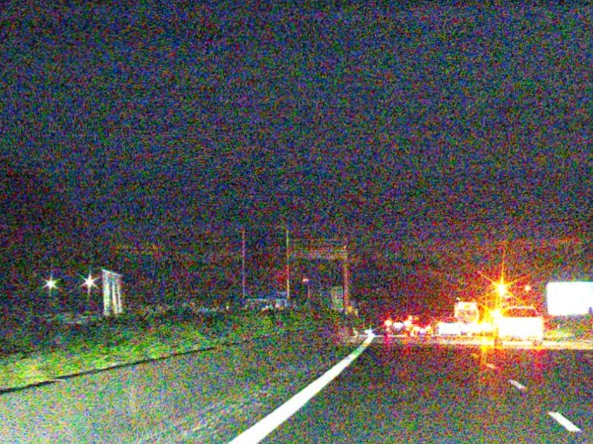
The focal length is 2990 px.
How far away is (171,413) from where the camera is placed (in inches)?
1309

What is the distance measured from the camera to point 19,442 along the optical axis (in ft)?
72.5

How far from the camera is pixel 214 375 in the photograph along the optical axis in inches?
1585

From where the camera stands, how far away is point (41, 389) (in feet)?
77.4

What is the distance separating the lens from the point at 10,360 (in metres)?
25.2

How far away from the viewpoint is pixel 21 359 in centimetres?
2434

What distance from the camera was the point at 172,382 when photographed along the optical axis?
34245 millimetres
